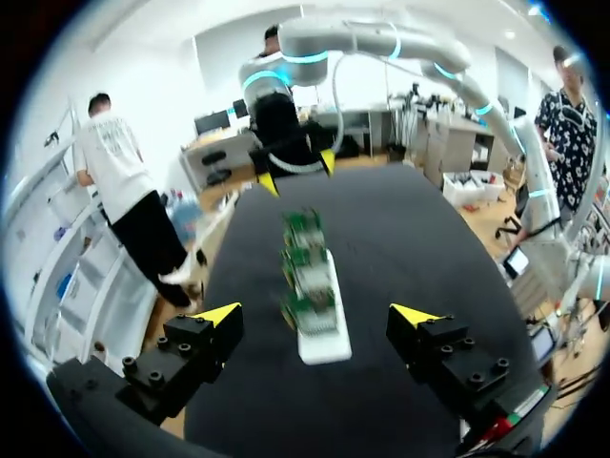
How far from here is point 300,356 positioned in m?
0.282

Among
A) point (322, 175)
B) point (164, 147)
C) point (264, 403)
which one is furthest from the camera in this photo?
point (164, 147)

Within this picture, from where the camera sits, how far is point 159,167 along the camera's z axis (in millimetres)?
1810

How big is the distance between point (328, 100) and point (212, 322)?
297.4cm

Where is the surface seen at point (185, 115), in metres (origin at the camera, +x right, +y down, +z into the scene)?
(-1.932, -1.762, 2.162)

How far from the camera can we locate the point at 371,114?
7.608 ft

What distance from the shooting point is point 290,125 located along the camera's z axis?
304mm

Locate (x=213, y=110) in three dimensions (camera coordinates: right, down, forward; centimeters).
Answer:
(-154.9, -190.3, 238.7)

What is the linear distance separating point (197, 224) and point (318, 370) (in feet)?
4.254

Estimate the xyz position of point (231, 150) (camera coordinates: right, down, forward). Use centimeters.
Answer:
(-126.9, -127.0, 269.1)

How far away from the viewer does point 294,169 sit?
1.109 feet

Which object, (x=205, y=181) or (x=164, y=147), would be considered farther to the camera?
(x=205, y=181)

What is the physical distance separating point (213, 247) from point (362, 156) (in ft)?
8.016

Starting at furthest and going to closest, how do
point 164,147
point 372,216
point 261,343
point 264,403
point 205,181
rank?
1. point 205,181
2. point 164,147
3. point 372,216
4. point 261,343
5. point 264,403

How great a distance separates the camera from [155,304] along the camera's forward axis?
49.62 inches

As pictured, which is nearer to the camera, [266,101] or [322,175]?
[266,101]

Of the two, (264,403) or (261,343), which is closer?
(264,403)

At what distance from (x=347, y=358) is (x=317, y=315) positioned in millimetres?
120

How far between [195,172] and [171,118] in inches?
36.50

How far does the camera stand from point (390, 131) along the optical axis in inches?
97.66

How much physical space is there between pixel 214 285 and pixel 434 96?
2375 mm

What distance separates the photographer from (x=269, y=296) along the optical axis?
1.255ft

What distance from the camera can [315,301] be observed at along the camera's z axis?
0.208 m
